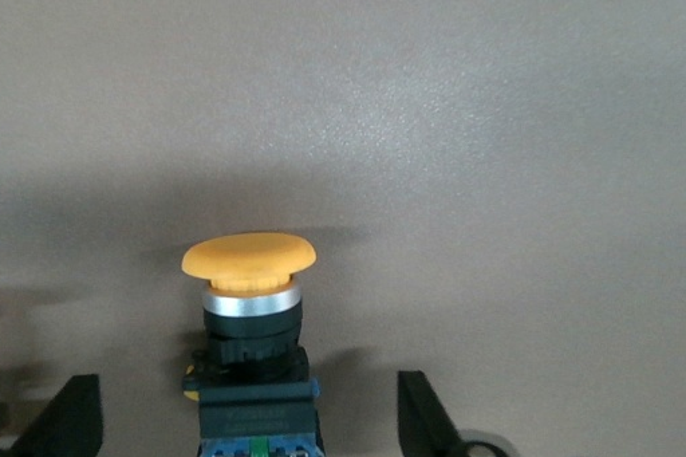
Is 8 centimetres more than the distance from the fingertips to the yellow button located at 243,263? Yep
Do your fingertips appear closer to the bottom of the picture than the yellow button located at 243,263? Yep
